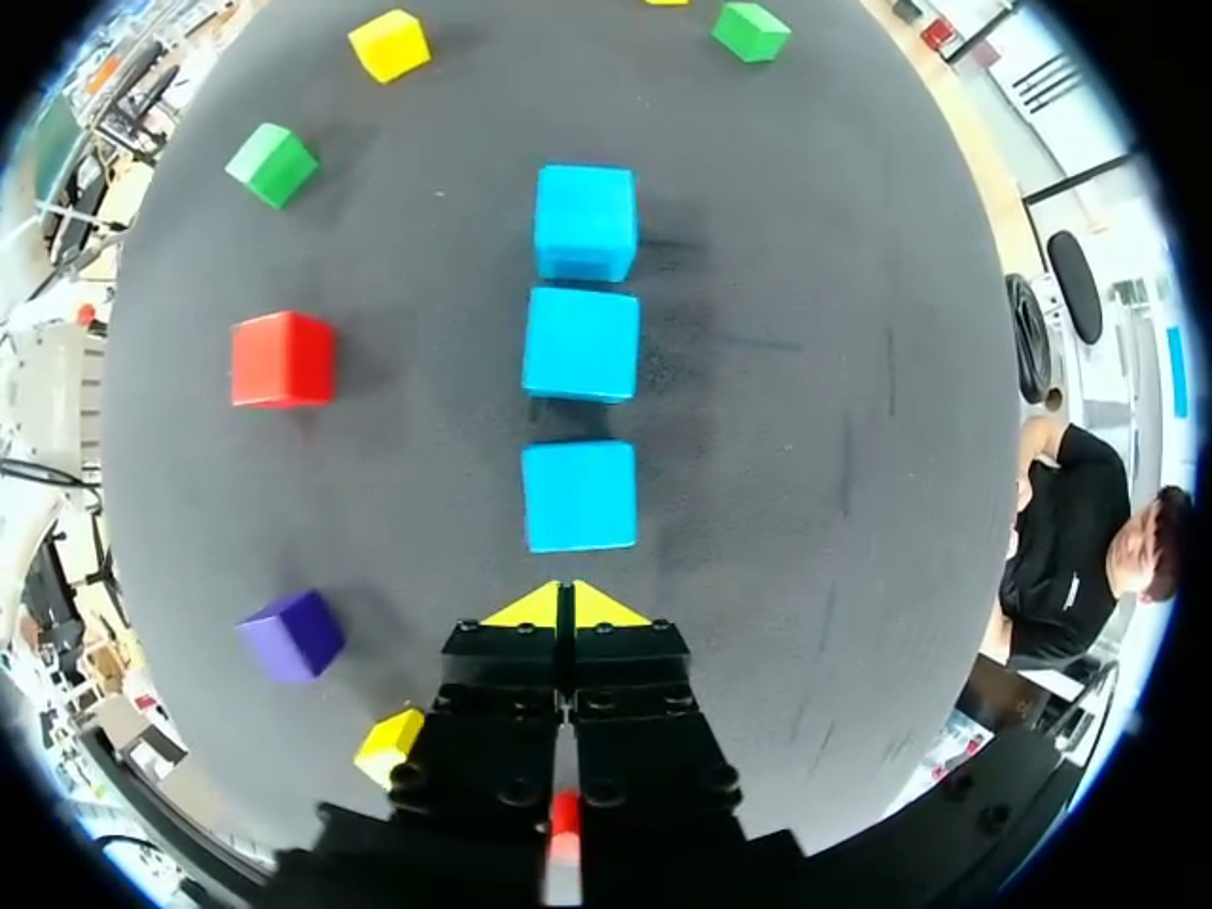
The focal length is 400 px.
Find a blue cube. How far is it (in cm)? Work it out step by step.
Location: (578, 483)
Endpoints: (526, 499), (635, 494)
Apparent size = √((635 - 526)² + (499 - 494)²) = 109 px
Real size ≈ 3.0 cm
Distance from the camera = focal length × real size / apparent size = 400 × 3.0 / 109 = 11.0 cm
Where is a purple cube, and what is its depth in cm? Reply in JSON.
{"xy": [296, 639], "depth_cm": 10.9}
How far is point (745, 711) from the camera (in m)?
0.15
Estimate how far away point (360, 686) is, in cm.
13.8
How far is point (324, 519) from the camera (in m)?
0.13
